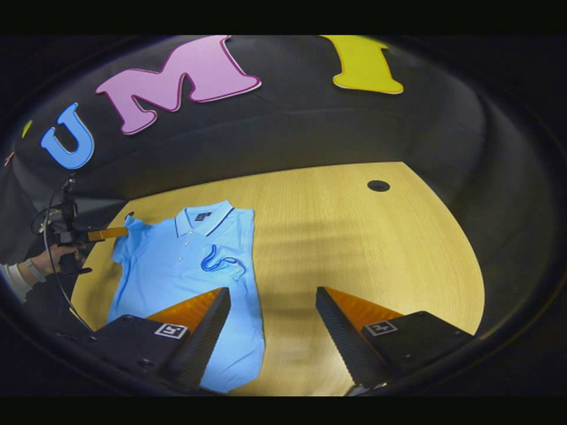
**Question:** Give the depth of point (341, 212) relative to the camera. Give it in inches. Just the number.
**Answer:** 16.0

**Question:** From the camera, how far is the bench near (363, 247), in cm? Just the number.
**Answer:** 33.4

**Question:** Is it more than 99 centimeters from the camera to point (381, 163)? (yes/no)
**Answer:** No

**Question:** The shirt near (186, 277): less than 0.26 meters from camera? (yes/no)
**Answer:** No

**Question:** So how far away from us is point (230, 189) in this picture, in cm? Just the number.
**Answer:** 57.8

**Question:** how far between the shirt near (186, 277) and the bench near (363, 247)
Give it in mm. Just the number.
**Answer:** 367

